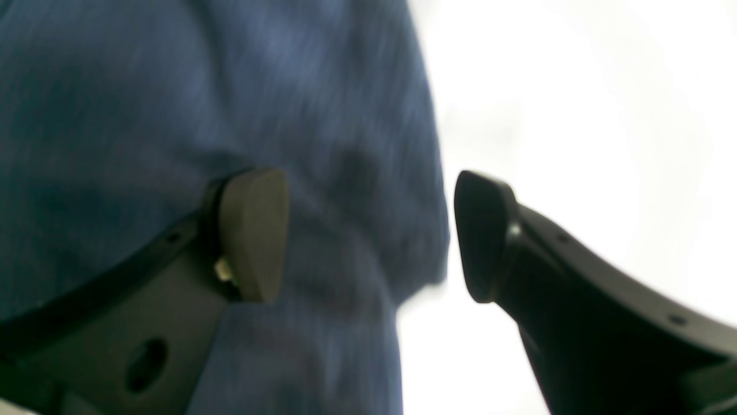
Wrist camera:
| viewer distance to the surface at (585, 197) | 20.9 cm |
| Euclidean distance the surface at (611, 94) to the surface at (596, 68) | 2.0 cm |
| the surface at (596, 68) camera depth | 20.2 cm |
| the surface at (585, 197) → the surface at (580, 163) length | 2.3 cm |
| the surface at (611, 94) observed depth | 20.5 cm |
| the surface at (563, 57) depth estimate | 19.9 cm |
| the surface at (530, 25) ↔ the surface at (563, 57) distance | 3.0 cm |
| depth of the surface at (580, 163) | 20.6 cm |
